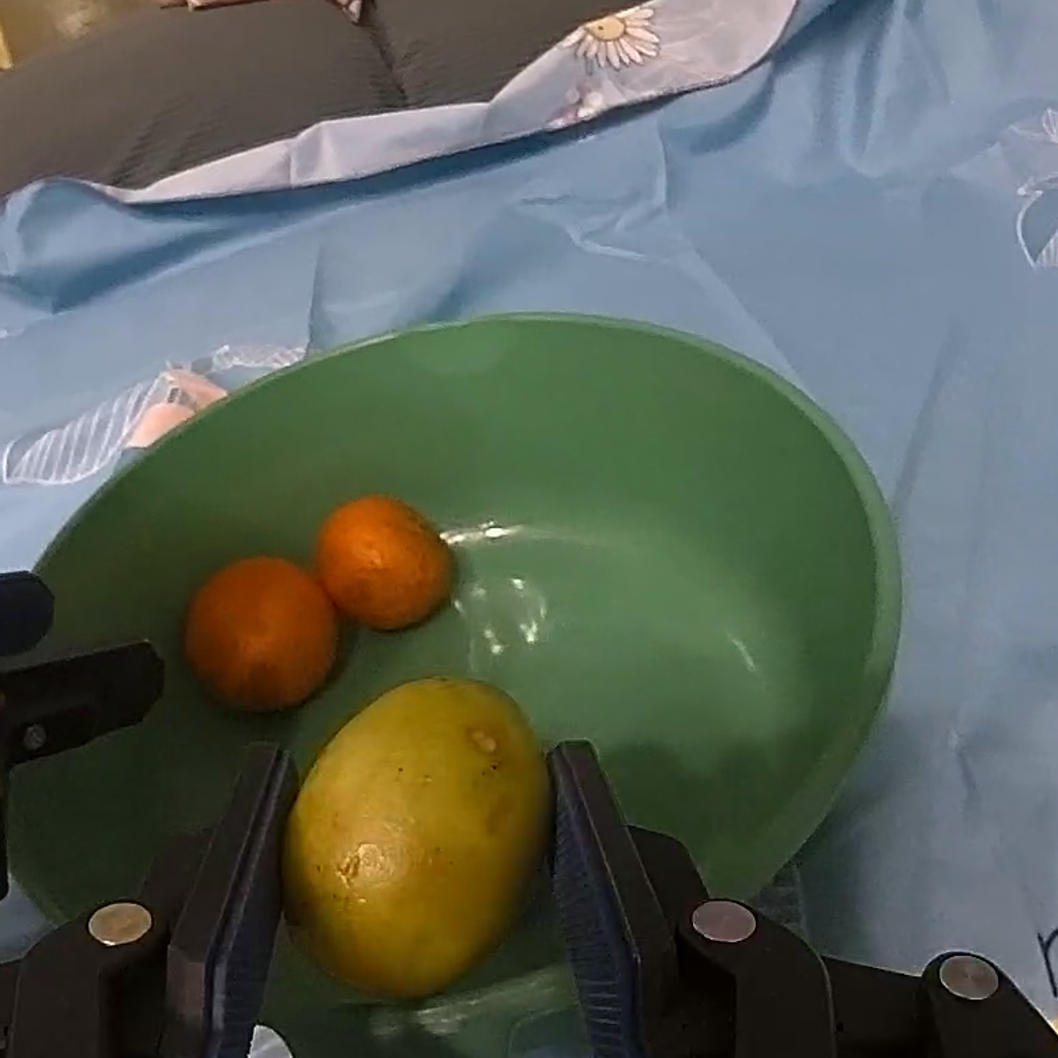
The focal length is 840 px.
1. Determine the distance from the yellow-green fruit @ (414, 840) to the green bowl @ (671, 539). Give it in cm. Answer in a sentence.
That's roughly 16.6cm.
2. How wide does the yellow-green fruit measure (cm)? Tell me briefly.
Probably around 3.1cm.
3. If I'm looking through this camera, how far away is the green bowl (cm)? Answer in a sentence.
It's about 23.9cm away.
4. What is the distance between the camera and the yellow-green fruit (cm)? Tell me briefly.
9.5cm, roughly.
